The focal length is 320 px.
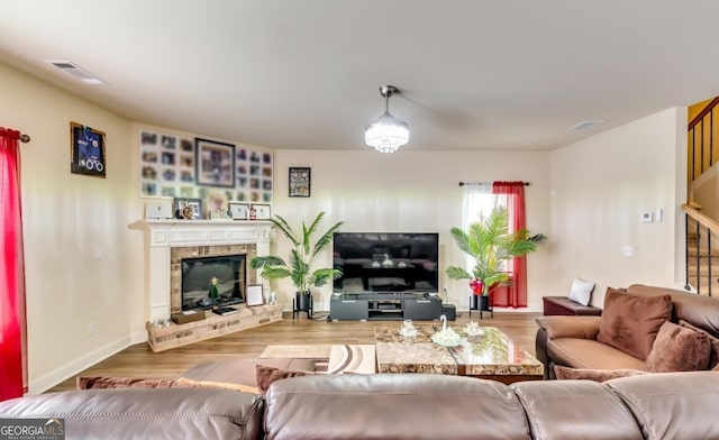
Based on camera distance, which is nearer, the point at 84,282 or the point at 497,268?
the point at 84,282

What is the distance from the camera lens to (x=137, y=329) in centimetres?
391

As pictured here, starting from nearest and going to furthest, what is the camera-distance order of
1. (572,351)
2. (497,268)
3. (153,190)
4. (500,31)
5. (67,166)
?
1. (500,31)
2. (572,351)
3. (67,166)
4. (153,190)
5. (497,268)

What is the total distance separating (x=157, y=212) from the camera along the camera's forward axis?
3998 mm

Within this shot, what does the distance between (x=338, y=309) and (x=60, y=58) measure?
395cm

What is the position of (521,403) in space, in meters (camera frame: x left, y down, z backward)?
(-0.50, 0.56, -0.99)

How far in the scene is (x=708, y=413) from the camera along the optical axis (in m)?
0.95

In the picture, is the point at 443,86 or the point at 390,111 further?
the point at 390,111

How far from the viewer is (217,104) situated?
3260 mm

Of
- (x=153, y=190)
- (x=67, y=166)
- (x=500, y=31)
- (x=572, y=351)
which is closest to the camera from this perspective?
(x=500, y=31)

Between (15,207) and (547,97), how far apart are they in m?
4.45

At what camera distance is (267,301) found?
485 cm

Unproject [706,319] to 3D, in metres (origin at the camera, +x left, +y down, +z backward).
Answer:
(-2.32, 0.67, -2.16)

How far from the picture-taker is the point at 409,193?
5.34 meters

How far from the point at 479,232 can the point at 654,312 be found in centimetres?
258

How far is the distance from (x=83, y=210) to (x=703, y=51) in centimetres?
528

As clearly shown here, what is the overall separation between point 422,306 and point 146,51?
4253mm

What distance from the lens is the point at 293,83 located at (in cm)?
273

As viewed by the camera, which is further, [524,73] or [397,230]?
[397,230]

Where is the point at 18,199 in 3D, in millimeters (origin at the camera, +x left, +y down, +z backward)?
(2573, -157, -2436)

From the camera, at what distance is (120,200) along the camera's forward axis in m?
3.76

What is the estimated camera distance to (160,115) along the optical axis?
3600mm

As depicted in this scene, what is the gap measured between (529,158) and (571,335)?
334cm
